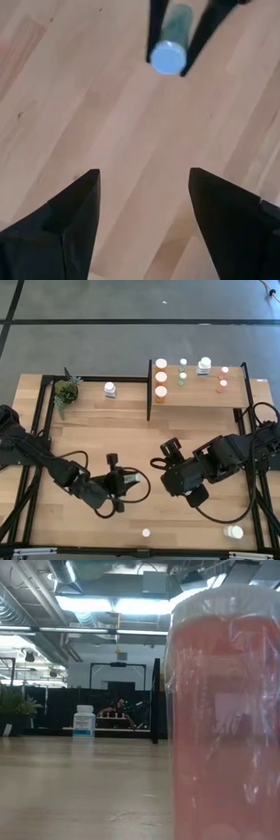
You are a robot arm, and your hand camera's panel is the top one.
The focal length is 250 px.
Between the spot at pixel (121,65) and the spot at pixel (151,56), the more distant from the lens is the spot at pixel (121,65).
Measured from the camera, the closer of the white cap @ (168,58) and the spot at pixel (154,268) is the white cap @ (168,58).
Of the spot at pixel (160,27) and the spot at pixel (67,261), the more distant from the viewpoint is the spot at pixel (160,27).
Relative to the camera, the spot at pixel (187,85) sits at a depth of 0.437 meters.
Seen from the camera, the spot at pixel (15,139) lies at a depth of 0.347 meters.
